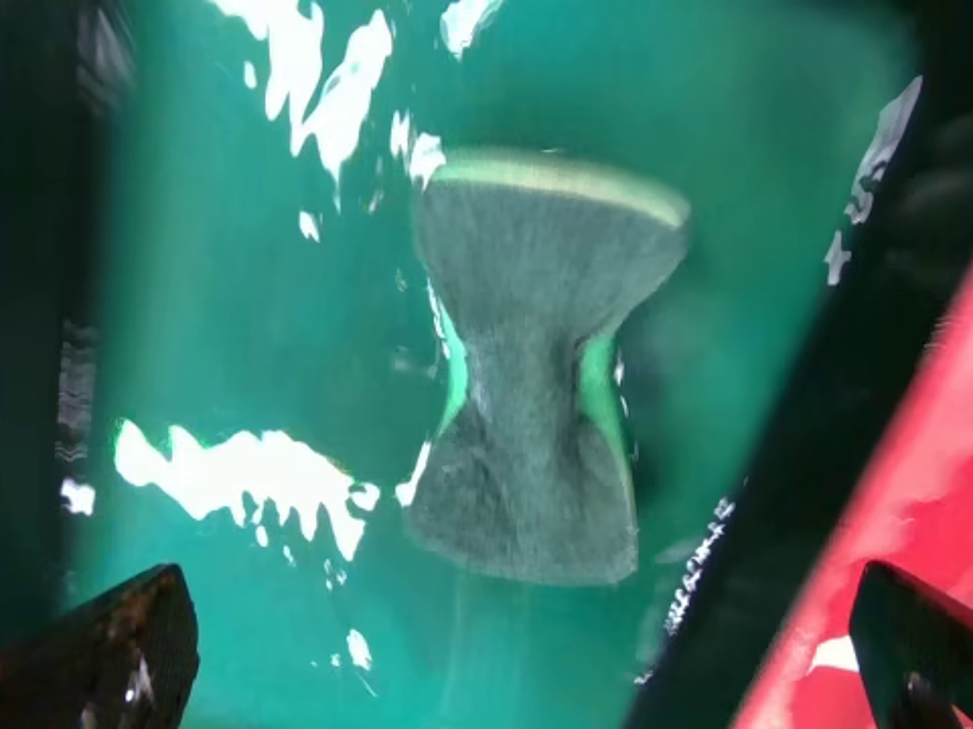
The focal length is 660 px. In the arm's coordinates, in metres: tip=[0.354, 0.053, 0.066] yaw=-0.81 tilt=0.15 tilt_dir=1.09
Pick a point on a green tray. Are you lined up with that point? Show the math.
Green tray: pixel (242, 304)
Where the gripper would land: (532, 462)
Offset right in the image ≈ -0.073 m
Offset up in the image ≈ 0.024 m
Image right, in the arm's axes = (cos(yaw), sin(yaw)) = (cos(-0.81), sin(-0.81)) = (0.689, -0.724)
Image up, in the arm's axes = (-sin(yaw), cos(yaw)) = (0.724, 0.689)
Move = offset right * image right + offset up * image up = -0.073 * (0.689, -0.724) + 0.024 * (0.724, 0.689) = (-0.033, 0.069) m
Target = tip + move = (0.354, 0.053) + (-0.033, 0.069) = (0.321, 0.122) m
Length of the move = sqrt((-0.033)^2 + 0.069^2) = 0.076 m
Lined up (within 0.02 m)? 0.076 >= 0.02, so no
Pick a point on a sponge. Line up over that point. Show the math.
Sponge: pixel (536, 385)
Where the gripper would land: (532, 462)
Offset right in the image ≈ 0.000 m
Offset up in the image ≈ 0.016 m
Image right, in the arm's axes = (cos(yaw), sin(yaw)) = (cos(-0.81), sin(-0.81)) = (0.689, -0.724)
Image up, in the arm's axes = (-sin(yaw), cos(yaw)) = (0.724, 0.689)
Move = offset right * image right + offset up * image up = 0.000 * (0.689, -0.724) + 0.016 * (0.724, 0.689) = (0.012, 0.011) m
Target = tip + move = (0.354, 0.053) + (0.012, 0.011) = (0.366, 0.064) m
Length of the move = sqrt(0.012^2 + 0.011^2) = 0.016 m
Already lined up (within 0.02 m)? 0.016 < 0.02, so yes
